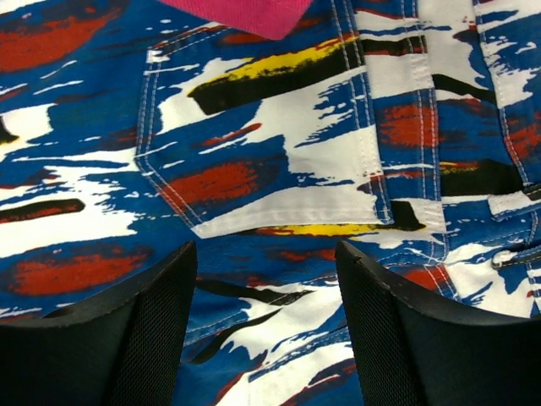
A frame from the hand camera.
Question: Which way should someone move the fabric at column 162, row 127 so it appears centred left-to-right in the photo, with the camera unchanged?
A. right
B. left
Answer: A. right

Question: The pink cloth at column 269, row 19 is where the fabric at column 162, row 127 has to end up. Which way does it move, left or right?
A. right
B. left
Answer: A. right

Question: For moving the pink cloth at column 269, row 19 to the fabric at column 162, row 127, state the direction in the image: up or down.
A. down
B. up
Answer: A. down

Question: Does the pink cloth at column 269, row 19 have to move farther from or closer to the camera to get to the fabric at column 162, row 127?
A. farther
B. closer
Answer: A. farther

